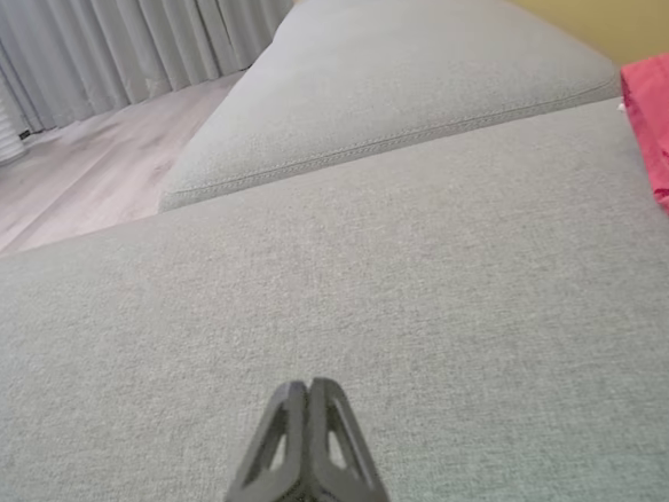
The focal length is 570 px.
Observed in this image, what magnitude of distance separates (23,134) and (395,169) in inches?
164.72

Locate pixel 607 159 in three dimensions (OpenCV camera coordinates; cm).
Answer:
(14.7, -4.8, 32.5)

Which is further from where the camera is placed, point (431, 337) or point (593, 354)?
point (431, 337)

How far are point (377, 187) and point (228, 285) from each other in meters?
0.12

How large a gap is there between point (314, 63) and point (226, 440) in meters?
0.79

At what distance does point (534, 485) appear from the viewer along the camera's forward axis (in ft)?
0.53

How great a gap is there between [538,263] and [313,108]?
0.50m

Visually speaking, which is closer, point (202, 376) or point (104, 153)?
point (202, 376)

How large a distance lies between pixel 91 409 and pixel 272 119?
535 mm

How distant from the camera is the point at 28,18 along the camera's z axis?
3642 millimetres

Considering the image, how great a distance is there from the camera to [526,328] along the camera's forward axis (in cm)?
21.5

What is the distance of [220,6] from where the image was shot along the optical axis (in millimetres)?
3601

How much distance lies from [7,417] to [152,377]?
7.4 centimetres

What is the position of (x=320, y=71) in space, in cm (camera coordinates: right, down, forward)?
(-2.2, -24.9, 85.5)

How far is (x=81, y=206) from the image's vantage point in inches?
78.99

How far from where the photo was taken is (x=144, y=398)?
9.07 inches

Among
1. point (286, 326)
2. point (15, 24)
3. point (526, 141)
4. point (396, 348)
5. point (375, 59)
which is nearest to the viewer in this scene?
point (396, 348)

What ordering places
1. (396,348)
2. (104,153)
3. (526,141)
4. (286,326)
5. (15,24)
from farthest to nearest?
1. (15,24)
2. (104,153)
3. (526,141)
4. (286,326)
5. (396,348)

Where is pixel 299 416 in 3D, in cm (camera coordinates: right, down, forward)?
(-0.6, 2.7, 8.9)

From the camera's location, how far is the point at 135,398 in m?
0.23

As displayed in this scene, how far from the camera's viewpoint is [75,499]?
0.633ft

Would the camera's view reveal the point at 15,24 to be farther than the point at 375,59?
Yes

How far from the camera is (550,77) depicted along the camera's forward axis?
2.067 feet
